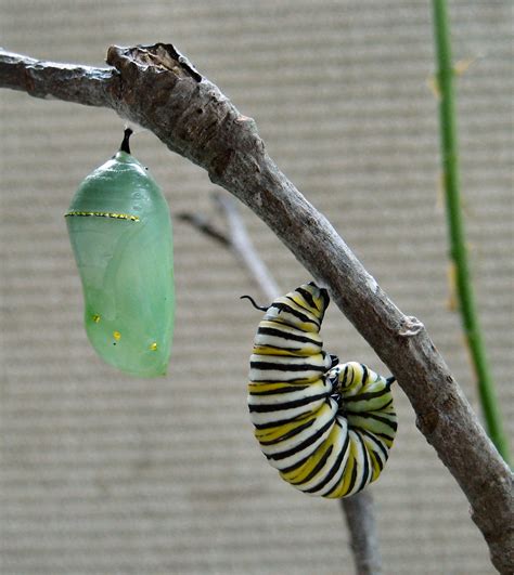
(1) Roughly how far is the knot on branch at pixel x=153, y=60 from point x=149, y=213 in the actual scene?
Solution: Approx. 1.1 in
(2) The knot on branch at pixel x=153, y=60 further away than point x=149, y=213?
Solution: No
(3) What is the Euclidean distance between point x=152, y=316 and point x=470, y=448?
Solution: Approx. 1.8 in
(4) Range to point x=424, y=347?
Solution: Approx. 4.7 in
(5) Of point x=152, y=316 and point x=470, y=448, which sits deeper in the scene?
Solution: Point x=152, y=316
